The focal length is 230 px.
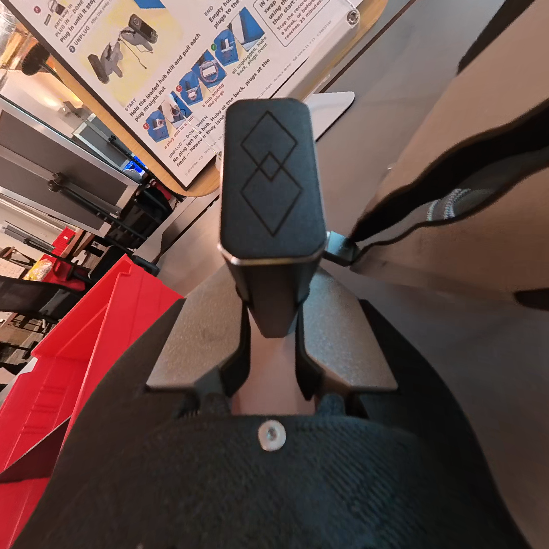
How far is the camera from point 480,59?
6.0cm

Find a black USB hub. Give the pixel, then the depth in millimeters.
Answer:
(271, 181), 55 millimeters

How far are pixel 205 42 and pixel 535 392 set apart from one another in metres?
0.39

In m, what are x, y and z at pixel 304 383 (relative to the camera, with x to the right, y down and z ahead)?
(0.010, 0.036, 0.076)

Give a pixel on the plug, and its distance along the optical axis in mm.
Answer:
(337,248), 112 mm

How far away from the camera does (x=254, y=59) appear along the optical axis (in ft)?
0.84

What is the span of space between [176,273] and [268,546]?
0.42m

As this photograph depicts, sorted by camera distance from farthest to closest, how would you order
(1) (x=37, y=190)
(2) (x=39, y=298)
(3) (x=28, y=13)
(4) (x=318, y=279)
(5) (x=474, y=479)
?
(2) (x=39, y=298) → (1) (x=37, y=190) → (3) (x=28, y=13) → (4) (x=318, y=279) → (5) (x=474, y=479)

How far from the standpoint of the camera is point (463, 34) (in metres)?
0.26

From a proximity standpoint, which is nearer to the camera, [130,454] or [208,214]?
[130,454]

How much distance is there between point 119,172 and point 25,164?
0.20 meters

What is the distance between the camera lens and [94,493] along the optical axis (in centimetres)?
4.2

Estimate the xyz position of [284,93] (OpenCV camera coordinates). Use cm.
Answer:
(1.1, -19.4, 24.8)

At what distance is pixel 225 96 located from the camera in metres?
0.26

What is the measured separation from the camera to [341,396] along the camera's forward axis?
64 mm

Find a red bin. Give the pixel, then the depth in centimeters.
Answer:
(77, 356), 33.3 centimeters

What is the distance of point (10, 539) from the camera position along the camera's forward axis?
0.686 ft

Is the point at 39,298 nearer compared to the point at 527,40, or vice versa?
the point at 527,40

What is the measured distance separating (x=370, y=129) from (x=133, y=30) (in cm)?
28.4

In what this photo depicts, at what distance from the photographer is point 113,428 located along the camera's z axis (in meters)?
0.05
